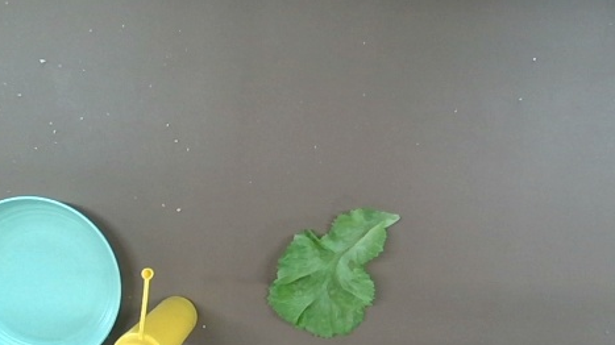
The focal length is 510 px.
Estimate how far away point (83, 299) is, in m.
0.578
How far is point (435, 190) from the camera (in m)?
0.572
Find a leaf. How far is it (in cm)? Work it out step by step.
Pixel: (323, 289)
Endpoints: (310, 331), (347, 212)
Size in the image = √((347 - 310)² + (331 - 212)²) = 125 px
Physical size ≈ 14.2 cm
Distance = focal length × physical size / size in the image = 510 × 14.2 / 125 = 57.9 cm
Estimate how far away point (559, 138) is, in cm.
56.6
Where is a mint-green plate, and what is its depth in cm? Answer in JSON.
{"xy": [30, 278], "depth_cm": 57.8}
